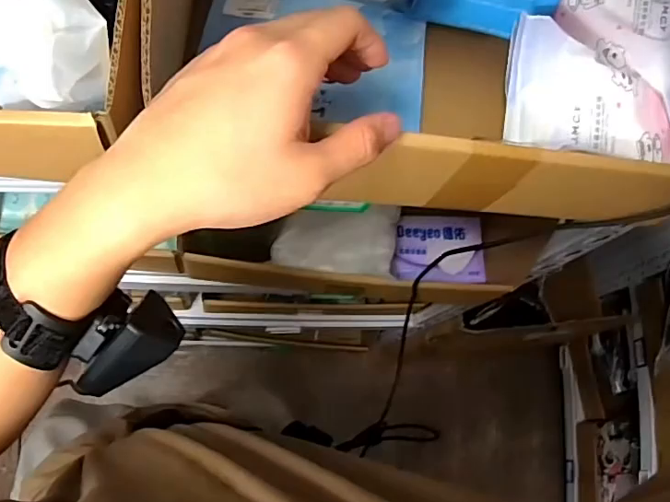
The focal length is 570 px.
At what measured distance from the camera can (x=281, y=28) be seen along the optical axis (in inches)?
9.34

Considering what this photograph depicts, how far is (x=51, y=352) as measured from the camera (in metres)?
0.247

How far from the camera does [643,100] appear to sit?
35.7cm

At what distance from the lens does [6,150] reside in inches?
11.93

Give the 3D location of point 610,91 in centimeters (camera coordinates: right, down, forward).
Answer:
(19.1, -10.7, 34.6)

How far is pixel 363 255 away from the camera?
0.664 metres

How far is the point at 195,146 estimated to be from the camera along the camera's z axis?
223 mm

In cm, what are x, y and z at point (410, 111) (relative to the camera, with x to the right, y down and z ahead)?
(5.5, -10.1, 40.1)

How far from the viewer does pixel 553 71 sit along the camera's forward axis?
0.349 metres

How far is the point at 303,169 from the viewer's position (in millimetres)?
240

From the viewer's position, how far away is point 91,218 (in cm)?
21.9

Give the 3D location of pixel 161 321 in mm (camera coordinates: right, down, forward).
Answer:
(-87, 36, 278)
